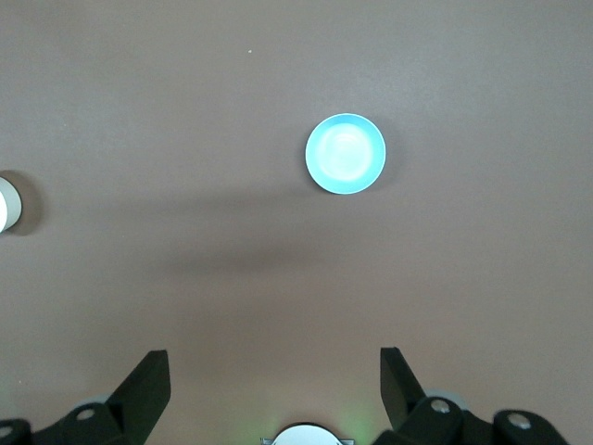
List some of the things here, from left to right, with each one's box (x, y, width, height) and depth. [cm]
white cup: [0, 177, 22, 56]; 60.0 cm
light blue bowl: [306, 113, 79, 82]; 56.8 cm

